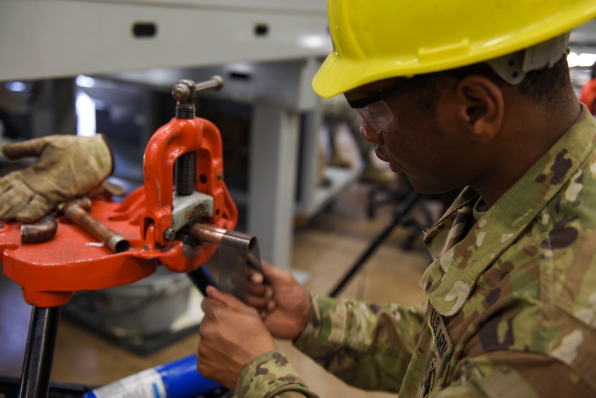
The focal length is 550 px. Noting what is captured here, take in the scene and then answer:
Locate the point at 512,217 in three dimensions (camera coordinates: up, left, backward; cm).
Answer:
(-2, -25, -63)

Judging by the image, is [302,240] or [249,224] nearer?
[249,224]

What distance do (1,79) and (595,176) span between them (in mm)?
884

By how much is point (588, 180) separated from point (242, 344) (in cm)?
49

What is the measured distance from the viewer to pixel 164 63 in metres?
1.25

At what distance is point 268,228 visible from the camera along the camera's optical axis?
2238 millimetres

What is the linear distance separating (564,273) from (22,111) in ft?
11.6

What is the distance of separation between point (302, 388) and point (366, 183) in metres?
3.54

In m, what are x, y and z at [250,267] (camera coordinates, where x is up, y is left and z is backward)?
(-0.11, 0.08, -0.90)

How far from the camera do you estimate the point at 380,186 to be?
3.84m

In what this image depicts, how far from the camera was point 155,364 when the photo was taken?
5.96ft

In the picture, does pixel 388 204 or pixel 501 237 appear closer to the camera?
pixel 501 237

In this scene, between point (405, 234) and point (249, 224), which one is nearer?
point (249, 224)

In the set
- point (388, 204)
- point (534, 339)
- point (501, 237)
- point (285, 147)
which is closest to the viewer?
point (534, 339)

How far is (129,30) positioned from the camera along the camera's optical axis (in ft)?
3.70

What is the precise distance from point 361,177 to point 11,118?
239cm

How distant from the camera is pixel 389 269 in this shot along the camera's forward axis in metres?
2.74

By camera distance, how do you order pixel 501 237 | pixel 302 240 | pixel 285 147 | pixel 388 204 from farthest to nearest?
1. pixel 388 204
2. pixel 302 240
3. pixel 285 147
4. pixel 501 237

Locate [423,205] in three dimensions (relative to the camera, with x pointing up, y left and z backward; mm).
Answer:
(-40, -743, -3232)

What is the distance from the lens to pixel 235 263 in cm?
84

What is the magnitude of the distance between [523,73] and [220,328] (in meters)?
0.53

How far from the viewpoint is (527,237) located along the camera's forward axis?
61 cm

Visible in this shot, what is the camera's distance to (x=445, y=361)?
63 centimetres
